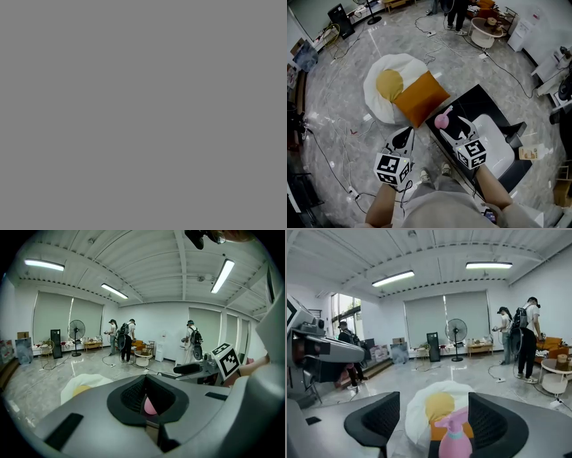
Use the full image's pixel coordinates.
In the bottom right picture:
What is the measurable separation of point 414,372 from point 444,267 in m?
3.08

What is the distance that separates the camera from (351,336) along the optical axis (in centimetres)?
197.9

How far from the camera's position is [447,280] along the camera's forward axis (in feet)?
10.38

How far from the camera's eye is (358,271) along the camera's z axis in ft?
6.21

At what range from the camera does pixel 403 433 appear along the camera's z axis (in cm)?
90.1

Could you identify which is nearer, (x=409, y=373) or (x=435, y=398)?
(x=435, y=398)

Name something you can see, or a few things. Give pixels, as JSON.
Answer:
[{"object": "pink spray bottle", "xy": [455, 451]}]

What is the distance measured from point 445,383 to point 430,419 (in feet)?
1.79

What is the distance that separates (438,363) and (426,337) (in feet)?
4.38

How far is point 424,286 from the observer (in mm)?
3569

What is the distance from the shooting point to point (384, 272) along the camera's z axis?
2.02 m

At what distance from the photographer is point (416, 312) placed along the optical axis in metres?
3.94

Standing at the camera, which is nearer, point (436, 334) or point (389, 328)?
point (436, 334)

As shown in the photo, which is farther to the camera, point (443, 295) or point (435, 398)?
point (443, 295)

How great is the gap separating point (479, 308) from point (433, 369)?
2.88 metres

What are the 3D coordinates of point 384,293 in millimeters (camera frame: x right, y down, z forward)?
(-1886, -2060, 3662)

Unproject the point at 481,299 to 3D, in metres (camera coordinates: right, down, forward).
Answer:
(2.048, -1.752, 3.394)

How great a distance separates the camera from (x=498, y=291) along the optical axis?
10.046 ft
